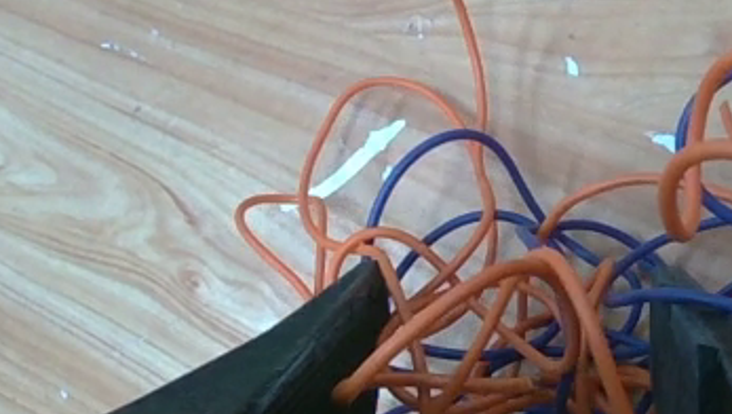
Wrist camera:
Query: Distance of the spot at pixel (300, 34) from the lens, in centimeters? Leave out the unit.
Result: 21.8
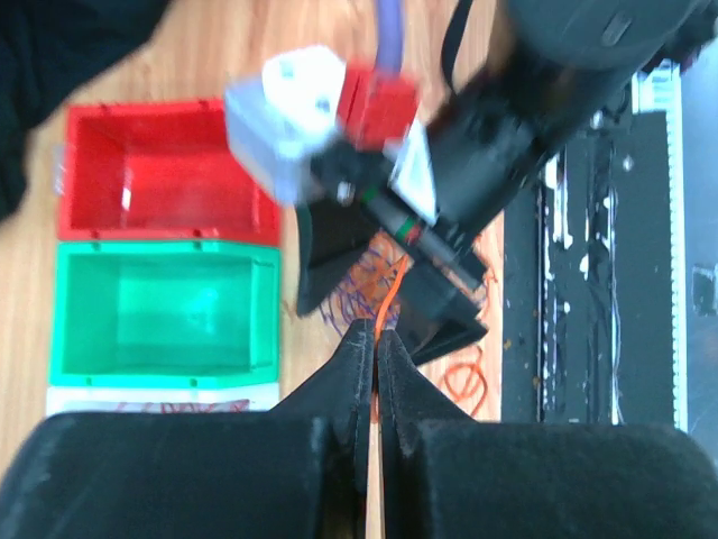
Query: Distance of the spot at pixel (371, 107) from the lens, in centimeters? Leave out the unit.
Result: 15.1
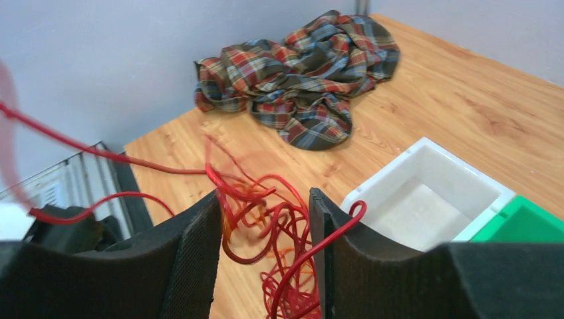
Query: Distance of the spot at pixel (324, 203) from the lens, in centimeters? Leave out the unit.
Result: 11.8
